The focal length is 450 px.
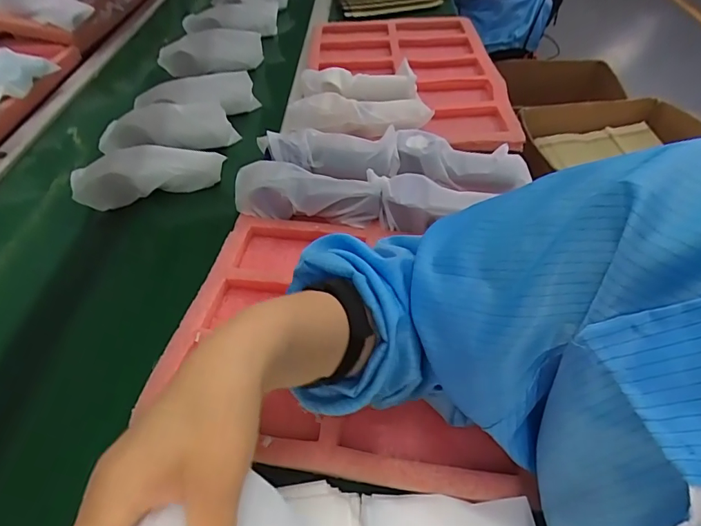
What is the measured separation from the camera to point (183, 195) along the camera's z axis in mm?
629

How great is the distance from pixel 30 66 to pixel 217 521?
0.847 meters

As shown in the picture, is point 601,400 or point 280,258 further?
point 280,258

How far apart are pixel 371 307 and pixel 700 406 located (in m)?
0.186

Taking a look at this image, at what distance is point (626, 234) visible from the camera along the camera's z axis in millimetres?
203

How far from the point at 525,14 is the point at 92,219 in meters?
1.339

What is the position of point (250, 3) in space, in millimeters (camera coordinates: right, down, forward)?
(-206, -533, 929)

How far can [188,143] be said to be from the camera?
671 mm

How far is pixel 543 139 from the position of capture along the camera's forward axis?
116.0 centimetres

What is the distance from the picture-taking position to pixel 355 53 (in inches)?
34.07

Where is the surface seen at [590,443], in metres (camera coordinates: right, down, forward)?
(0.121, 0.091, 0.229)

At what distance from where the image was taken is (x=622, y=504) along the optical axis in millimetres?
217

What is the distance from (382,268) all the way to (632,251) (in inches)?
6.63

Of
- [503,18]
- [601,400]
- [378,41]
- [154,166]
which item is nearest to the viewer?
[601,400]

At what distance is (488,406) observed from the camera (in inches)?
11.37

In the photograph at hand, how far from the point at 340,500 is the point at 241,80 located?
59.0cm

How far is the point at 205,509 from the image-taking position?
19.4 centimetres

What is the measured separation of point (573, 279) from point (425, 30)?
2.783ft

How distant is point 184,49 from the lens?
817 millimetres

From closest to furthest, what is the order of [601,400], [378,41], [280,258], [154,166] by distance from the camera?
[601,400]
[280,258]
[154,166]
[378,41]

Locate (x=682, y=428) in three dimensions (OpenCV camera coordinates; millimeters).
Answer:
(127, 64, 175)

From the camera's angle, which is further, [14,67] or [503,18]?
[503,18]

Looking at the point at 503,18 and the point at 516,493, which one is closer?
the point at 516,493
